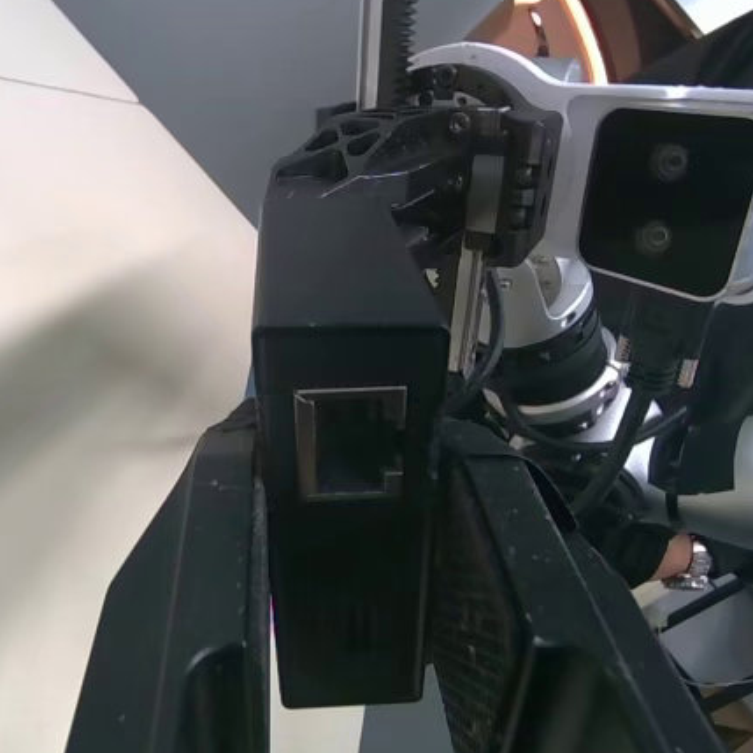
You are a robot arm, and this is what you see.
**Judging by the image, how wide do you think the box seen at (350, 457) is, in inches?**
about 0.7 inches

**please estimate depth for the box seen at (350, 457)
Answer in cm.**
about 7.5 centimeters

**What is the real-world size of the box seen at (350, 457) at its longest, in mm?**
about 71 millimeters

